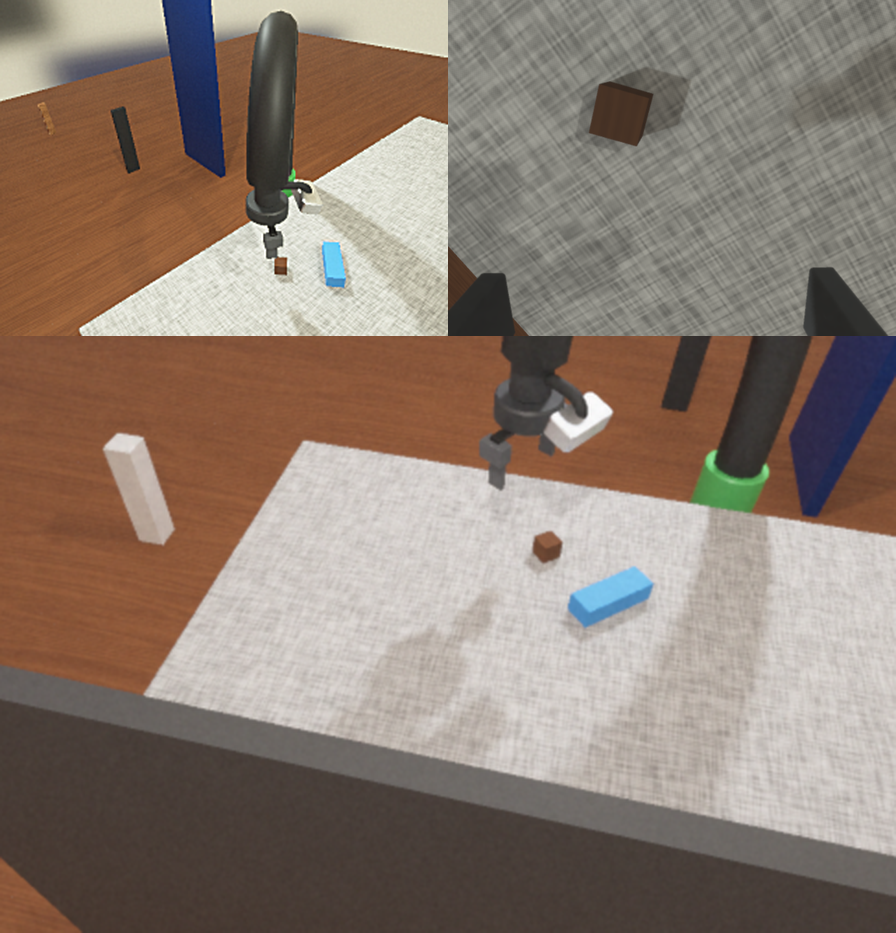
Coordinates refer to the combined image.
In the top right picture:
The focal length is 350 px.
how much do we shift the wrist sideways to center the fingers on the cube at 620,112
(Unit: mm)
For the cube at 620,112: 23 mm left.

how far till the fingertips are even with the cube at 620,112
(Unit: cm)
About 10.2 cm.

